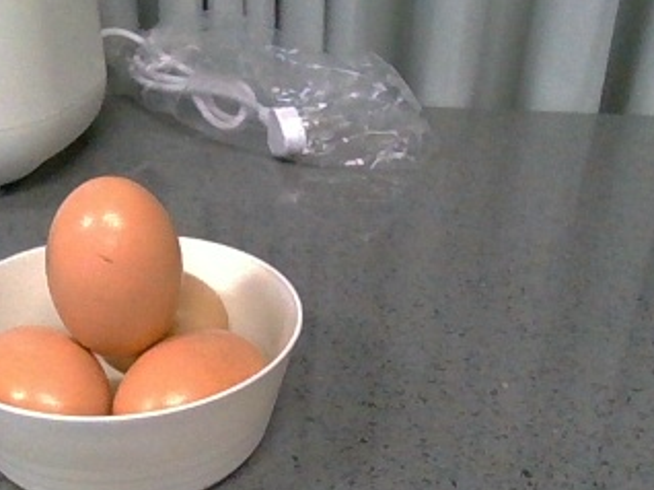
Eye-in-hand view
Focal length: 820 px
Can you tell how far the top egg is from the camera in cm? Tell me briefly.
I'd say 24.0 cm.
Could you estimate how far the point at [630, 221] is from the camera in cm? Tell me briefly.
The depth is 48.7 cm.
depth from camera for the point at [5, 264]
Report lengths in cm. Tell me briefly.
About 28.7 cm from the camera.
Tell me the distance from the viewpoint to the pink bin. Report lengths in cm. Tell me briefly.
The camera can't see the pink bin from here.
